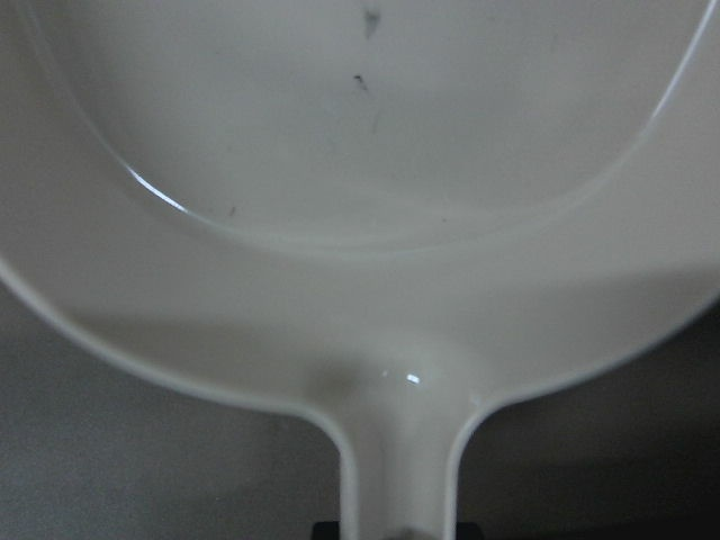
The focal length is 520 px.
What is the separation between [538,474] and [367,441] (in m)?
0.116

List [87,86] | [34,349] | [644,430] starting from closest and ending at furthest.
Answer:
[87,86] < [34,349] < [644,430]

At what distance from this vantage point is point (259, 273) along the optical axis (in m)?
0.157

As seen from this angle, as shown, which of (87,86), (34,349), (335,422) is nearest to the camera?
(335,422)

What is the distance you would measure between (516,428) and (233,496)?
11.3 cm

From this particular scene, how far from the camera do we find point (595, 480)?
218 mm

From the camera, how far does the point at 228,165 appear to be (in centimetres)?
16.0

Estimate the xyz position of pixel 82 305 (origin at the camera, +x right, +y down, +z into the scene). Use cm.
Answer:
(-6.9, 0.8, 13.0)

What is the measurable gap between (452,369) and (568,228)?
62 millimetres

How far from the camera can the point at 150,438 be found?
18.8 cm

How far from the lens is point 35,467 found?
0.186 meters

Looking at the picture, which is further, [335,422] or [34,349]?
[34,349]

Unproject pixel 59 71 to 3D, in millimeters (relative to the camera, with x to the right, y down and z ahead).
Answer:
(-85, -57, 147)

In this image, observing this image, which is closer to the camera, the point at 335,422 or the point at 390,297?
the point at 335,422

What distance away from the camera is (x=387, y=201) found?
167 mm

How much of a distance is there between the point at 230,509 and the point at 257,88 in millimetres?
154

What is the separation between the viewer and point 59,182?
14.4cm

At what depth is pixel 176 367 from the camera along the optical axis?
12.5 centimetres

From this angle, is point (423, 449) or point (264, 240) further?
point (264, 240)

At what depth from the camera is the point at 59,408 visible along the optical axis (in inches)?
7.09

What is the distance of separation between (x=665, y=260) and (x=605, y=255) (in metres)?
0.016

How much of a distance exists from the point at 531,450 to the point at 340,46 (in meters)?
0.166

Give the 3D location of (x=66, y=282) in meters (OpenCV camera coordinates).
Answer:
(-0.074, 0.002, 0.132)
